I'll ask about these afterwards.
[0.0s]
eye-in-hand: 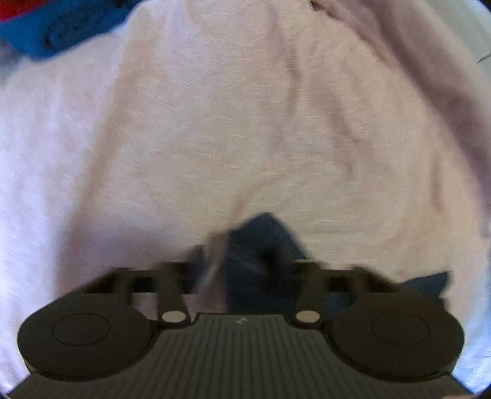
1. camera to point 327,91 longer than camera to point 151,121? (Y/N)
Y
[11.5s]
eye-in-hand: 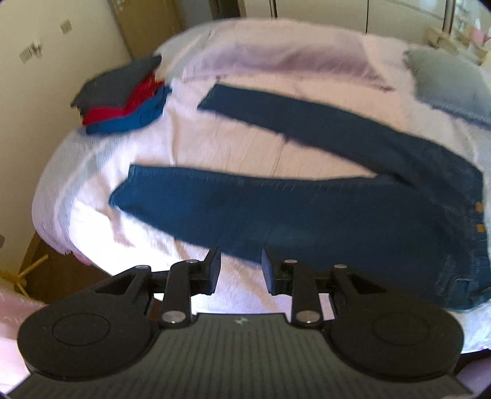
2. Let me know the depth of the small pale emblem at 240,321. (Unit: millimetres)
63 millimeters
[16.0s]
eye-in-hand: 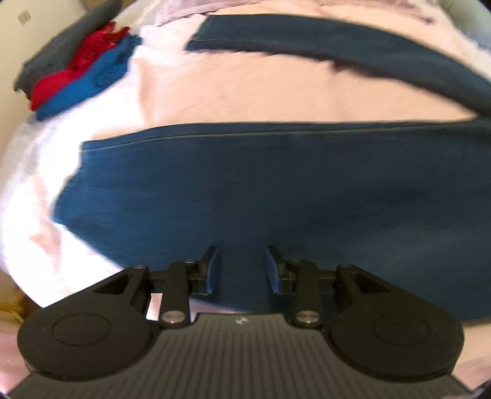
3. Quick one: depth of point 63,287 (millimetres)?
208 millimeters
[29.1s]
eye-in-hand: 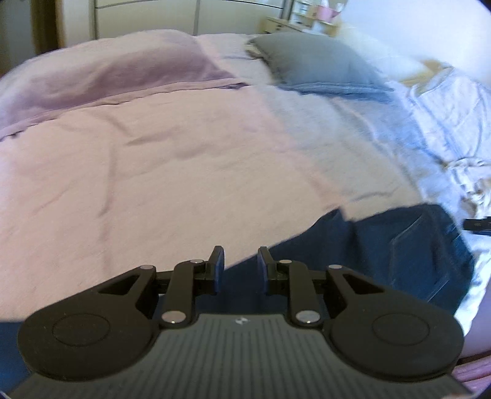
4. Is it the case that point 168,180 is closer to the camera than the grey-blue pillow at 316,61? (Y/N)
Y
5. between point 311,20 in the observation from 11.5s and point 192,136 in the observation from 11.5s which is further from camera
point 311,20 in the observation from 11.5s
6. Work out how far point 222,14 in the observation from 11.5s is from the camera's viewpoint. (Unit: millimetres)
1815 millimeters
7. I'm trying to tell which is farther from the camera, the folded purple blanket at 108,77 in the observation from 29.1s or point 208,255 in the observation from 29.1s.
the folded purple blanket at 108,77 in the observation from 29.1s
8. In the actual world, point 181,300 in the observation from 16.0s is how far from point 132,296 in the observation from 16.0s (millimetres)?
19 millimeters
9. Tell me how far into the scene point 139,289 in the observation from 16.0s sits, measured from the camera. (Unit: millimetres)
80 millimeters
